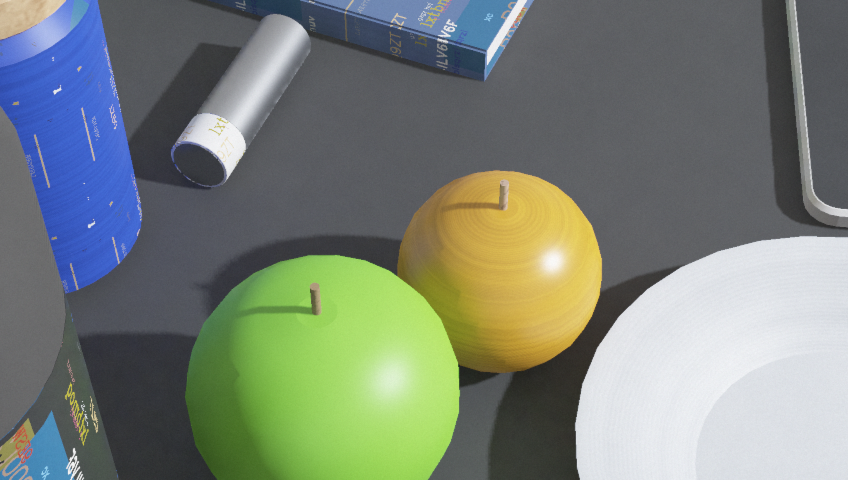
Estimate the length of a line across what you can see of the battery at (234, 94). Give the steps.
True span ~ 2.0 cm
Edges: (217, 83), (267, 116)
Apparent span = sqrt((267 - 217)**2 + (116 - 83)**2) = 60 px
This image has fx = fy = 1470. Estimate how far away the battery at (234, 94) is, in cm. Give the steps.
Depth = focal length * true span / apparent span = 1470 * 2.0 / 60 = 49.0 cm
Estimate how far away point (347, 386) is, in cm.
36.9
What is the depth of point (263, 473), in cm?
37.4
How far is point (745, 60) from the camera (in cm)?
54.4
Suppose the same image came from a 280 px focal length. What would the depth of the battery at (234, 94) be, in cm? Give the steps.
Depth = focal length * true span / apparent span = 280 * 2.0 / 60 = 9.3 cm
